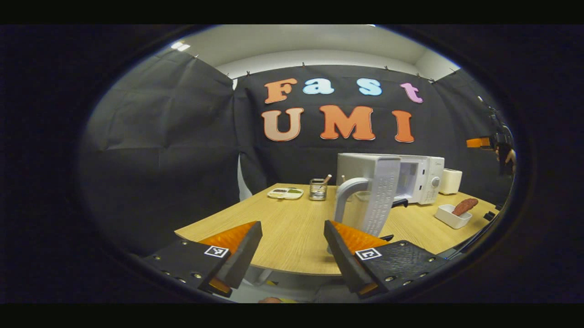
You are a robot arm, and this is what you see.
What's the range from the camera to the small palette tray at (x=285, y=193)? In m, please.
0.739 m
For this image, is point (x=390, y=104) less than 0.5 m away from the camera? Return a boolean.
false
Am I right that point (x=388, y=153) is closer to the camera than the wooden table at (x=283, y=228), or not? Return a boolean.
false
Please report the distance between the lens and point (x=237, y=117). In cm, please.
115.8 cm
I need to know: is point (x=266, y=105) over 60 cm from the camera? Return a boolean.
true
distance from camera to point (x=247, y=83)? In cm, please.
110.5 cm
